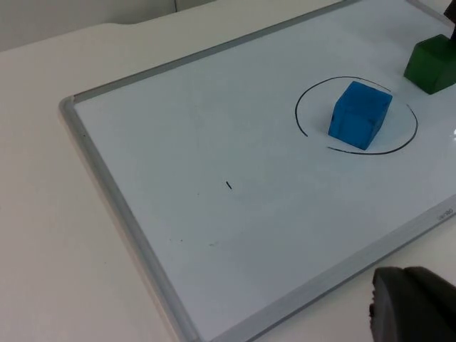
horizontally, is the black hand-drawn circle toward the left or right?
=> right
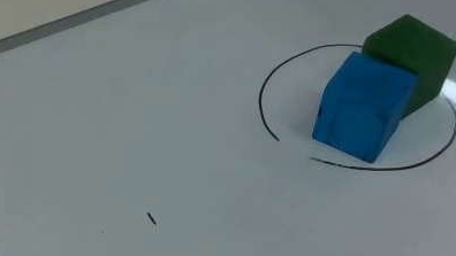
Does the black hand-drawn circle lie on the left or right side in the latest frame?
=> right
